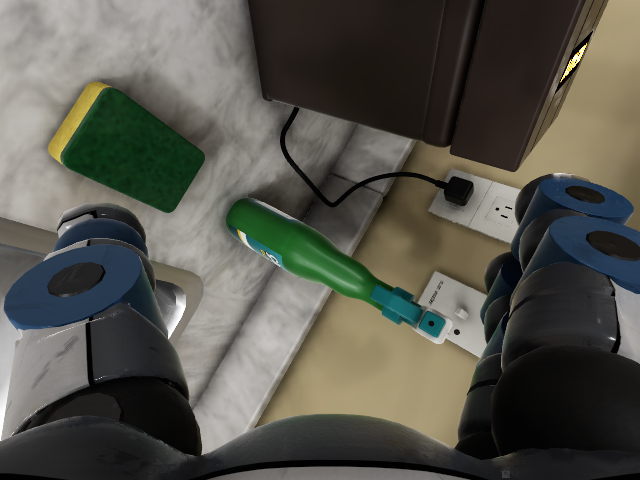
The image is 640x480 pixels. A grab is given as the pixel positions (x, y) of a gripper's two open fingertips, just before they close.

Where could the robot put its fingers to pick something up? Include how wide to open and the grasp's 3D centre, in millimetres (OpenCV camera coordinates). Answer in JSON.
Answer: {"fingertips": [[102, 196], [159, 107]], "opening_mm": 87, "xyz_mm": [-156, -74, 274]}

